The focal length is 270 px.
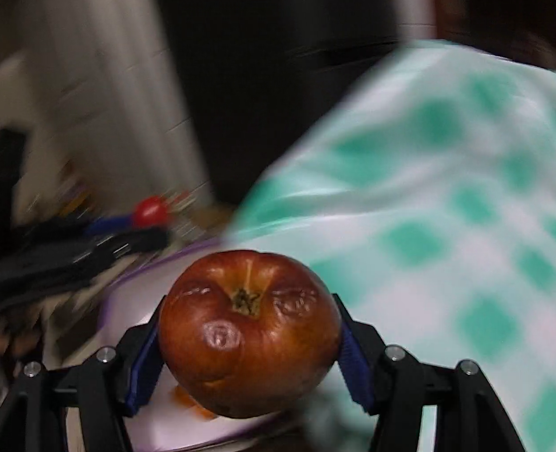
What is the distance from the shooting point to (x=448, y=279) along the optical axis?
0.663 feet

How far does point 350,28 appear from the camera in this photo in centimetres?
57.1

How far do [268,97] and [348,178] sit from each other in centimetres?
47.0

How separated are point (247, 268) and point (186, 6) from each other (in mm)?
824

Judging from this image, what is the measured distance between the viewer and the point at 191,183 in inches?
42.74

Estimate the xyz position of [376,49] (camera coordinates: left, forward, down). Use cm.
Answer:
(-32.6, 69.6, -55.5)

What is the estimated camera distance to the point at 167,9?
600mm

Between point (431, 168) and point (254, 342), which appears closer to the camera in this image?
point (254, 342)

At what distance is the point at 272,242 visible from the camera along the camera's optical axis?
0.853ft

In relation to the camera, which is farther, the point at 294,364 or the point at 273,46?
the point at 273,46

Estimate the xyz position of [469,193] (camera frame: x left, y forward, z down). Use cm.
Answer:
(-23.1, 26.7, -4.0)

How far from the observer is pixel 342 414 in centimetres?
14.4

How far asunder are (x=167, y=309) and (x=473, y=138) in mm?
345

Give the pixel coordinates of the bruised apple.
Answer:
(248,332)

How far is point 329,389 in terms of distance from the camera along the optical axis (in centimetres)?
15.8

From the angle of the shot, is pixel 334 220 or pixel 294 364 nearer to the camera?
pixel 294 364

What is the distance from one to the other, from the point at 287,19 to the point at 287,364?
61.3 centimetres

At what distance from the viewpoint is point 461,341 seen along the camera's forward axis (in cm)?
15.9
